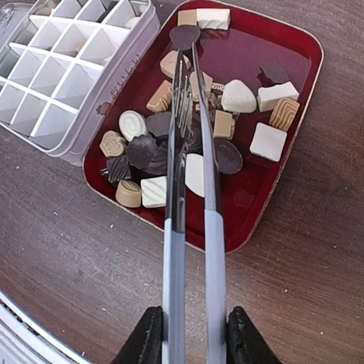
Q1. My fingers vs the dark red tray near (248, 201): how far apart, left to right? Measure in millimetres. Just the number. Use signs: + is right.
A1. 48

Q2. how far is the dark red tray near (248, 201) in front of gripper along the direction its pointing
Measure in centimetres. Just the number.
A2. 13

